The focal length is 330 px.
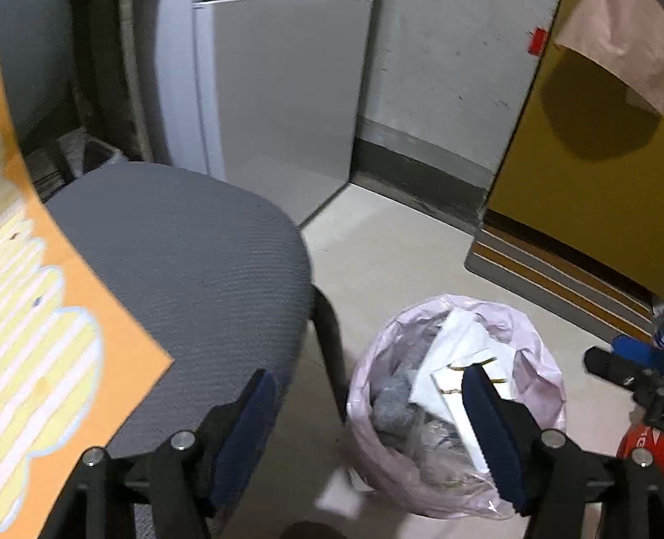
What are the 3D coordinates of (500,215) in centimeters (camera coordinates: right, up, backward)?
(52.3, 17.6, -94.7)

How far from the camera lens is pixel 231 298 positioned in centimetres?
17.4

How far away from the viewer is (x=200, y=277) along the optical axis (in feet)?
0.60

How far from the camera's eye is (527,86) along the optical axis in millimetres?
654

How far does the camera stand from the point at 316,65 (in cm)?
61.7

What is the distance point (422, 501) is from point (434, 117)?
92.1cm

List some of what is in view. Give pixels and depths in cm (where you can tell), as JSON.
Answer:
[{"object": "yellow door", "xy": [613, 154], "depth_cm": 57.1}, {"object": "white scrap", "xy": [358, 481]}, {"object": "pink translucent trash bag", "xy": [532, 359], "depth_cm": 37.4}, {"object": "grey office chair", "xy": [179, 262], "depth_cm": 19.0}]

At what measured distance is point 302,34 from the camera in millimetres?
526

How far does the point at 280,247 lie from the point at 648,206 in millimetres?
964

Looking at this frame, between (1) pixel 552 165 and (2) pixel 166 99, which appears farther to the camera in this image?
(1) pixel 552 165

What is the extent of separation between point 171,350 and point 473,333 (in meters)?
0.35

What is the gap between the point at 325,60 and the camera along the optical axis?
24.79 inches

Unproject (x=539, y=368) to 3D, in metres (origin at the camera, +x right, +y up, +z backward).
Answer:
(0.269, -0.127, -0.362)

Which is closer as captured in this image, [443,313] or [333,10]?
[443,313]

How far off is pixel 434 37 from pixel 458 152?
352 mm

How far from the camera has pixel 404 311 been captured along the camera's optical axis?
0.40 metres

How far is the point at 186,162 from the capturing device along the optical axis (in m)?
0.60

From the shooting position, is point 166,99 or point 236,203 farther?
point 166,99
